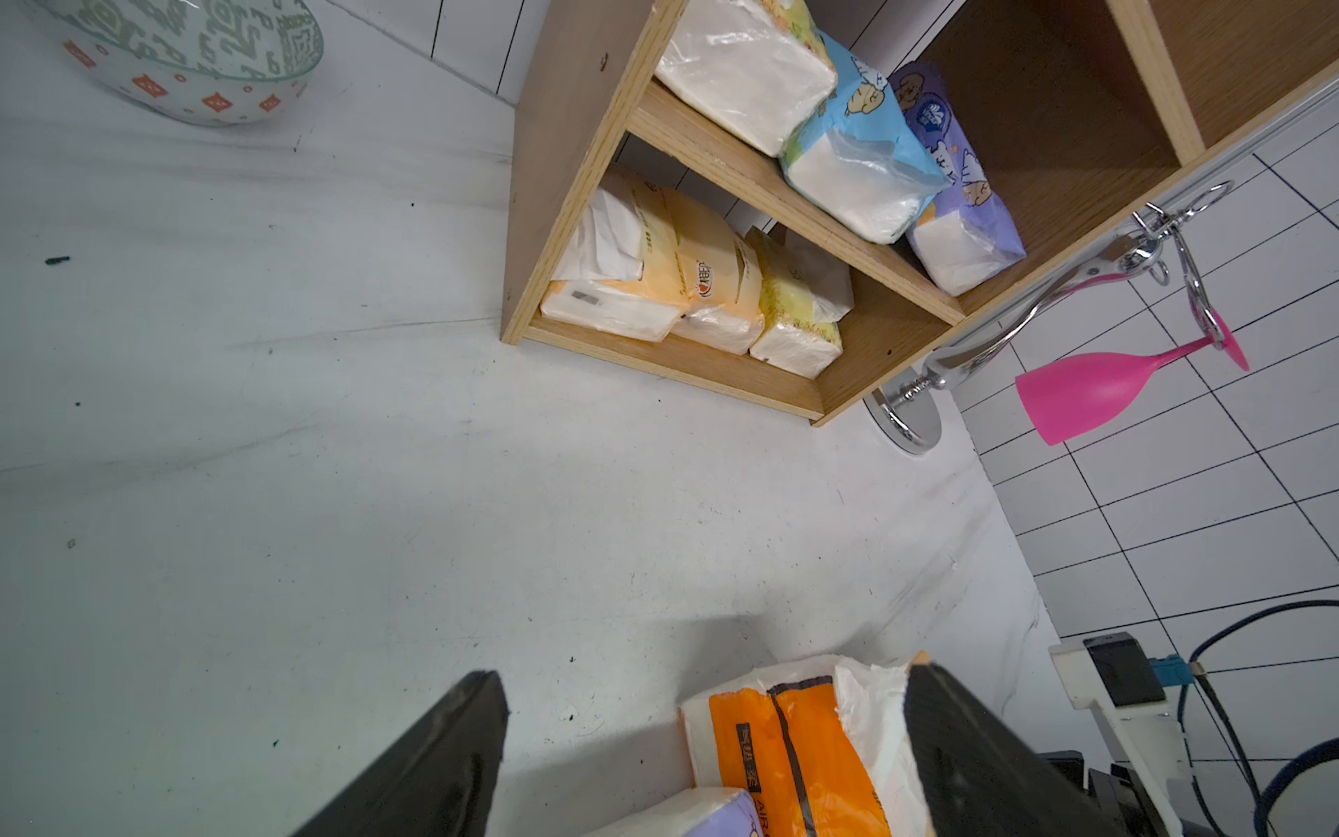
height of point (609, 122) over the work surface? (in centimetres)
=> 16 cm.
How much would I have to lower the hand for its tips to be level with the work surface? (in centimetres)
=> 17 cm.
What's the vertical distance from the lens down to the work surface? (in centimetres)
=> 26 cm.
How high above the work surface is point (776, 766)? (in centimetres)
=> 6 cm.
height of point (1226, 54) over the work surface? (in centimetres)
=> 35 cm.
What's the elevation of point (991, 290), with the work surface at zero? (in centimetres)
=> 19 cm.
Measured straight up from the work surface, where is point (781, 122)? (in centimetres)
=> 19 cm.
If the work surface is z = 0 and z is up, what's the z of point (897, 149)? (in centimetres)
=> 21 cm.
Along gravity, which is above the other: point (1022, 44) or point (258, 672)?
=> Point (1022, 44).
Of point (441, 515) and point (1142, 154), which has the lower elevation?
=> Point (441, 515).
